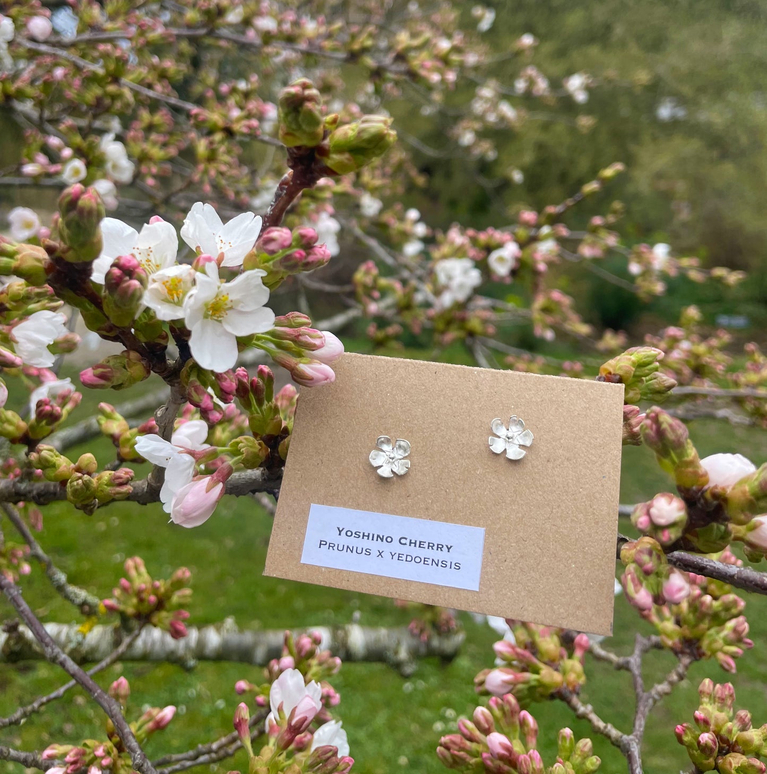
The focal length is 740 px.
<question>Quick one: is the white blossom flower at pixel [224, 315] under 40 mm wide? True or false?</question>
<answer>True</answer>
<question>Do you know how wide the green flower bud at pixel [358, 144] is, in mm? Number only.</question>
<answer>12</answer>
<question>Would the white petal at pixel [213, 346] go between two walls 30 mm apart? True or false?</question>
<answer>True</answer>
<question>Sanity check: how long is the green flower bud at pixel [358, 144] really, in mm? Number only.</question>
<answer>20</answer>
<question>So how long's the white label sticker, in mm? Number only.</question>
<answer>47</answer>
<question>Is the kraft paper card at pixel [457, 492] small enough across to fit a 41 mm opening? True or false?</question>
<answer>False</answer>
